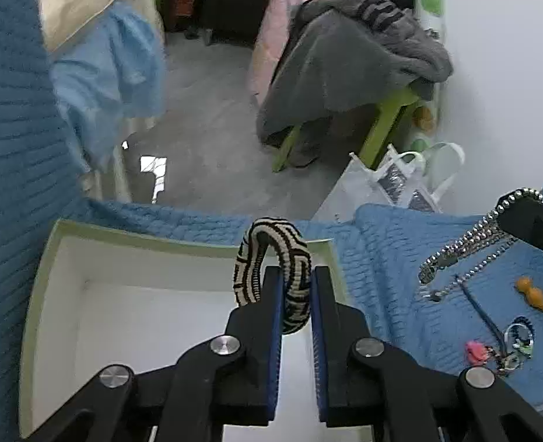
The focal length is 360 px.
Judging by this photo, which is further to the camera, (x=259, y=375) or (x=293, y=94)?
(x=293, y=94)

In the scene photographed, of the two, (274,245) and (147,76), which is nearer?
(274,245)

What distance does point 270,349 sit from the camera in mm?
83

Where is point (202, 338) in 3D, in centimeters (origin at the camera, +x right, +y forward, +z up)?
(-6.9, 34.0, -11.8)

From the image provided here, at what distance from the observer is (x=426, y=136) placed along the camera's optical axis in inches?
36.82

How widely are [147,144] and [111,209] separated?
0.719m

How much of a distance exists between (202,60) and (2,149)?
1358mm

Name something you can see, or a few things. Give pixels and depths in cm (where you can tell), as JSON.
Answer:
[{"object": "blue cord", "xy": [490, 323]}, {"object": "white bag", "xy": [394, 173], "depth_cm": 83.1}, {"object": "open white box", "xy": [55, 267], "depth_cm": 25.5}, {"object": "black-and-cream woven bangle", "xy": [297, 270]}, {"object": "chain", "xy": [468, 238]}]

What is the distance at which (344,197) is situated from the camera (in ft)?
2.692

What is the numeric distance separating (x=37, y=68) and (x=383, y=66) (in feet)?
2.189

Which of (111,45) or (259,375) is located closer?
(259,375)

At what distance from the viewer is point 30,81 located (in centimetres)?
21.7

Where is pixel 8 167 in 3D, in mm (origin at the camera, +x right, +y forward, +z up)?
(-194, 210, 33)

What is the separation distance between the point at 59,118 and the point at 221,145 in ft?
2.810

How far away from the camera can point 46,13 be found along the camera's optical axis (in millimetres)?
272

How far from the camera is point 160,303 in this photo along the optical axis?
35.0 centimetres

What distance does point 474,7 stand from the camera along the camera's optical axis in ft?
2.495

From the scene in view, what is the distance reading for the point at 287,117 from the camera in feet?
3.109
